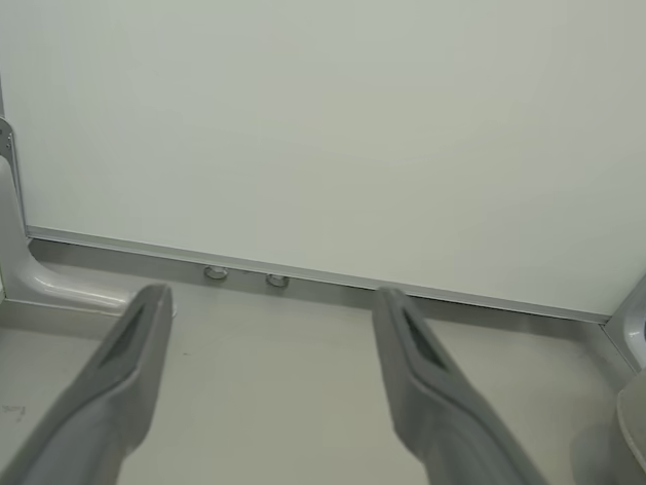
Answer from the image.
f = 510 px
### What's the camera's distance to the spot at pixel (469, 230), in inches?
Roughly 29 inches from the viewpoint.

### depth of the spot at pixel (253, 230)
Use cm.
70 centimetres, roughly.

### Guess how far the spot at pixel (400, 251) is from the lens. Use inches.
Roughly 30 inches.

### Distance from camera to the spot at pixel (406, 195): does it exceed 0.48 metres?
Yes

